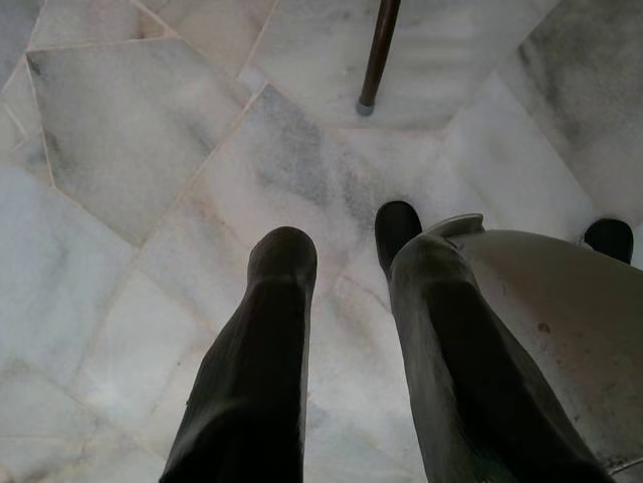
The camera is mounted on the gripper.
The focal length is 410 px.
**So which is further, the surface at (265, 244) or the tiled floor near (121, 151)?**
The tiled floor near (121, 151).

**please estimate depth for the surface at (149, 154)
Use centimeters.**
63.7 cm.

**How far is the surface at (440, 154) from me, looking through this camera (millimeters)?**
609 mm.

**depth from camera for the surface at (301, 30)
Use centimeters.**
59.9 cm.

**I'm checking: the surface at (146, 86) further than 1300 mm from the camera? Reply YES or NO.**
NO.

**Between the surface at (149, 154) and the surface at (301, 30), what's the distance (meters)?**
0.298 m.

